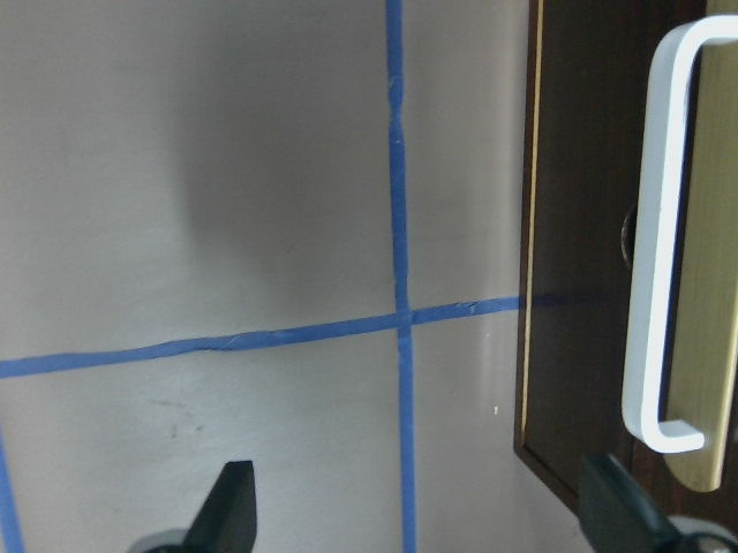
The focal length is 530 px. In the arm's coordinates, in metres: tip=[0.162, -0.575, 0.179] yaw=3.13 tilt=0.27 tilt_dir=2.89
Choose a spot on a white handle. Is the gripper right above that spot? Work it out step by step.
White handle: at (672, 437)
Going straight down, the gripper lands at: (317, 321)
Gap right in the picture ≈ 0.120 m
Gap up in the picture ≈ -0.020 m
Picture right, in the arm's axes = (cos(yaw), sin(yaw)) = (cos(3.13), sin(3.13)) = (-1.000, 0.012)
Picture up, in the arm's axes = (-sin(yaw), cos(yaw)) = (-0.012, -1.000)
Move = gap right × picture right + gap up × picture up = 0.120 × (-1.000, 0.012) + (-0.020) × (-0.012, -1.000) = (-0.120, 0.021) m
Goal = tip + move = (0.162, -0.575) + (-0.120, 0.021) = (0.042, -0.554) m
Length of the move = √((-0.120)² + 0.021²) = 0.122 m
Lined up (within 0.02 m)? 0.122 ≥ 0.02, so no
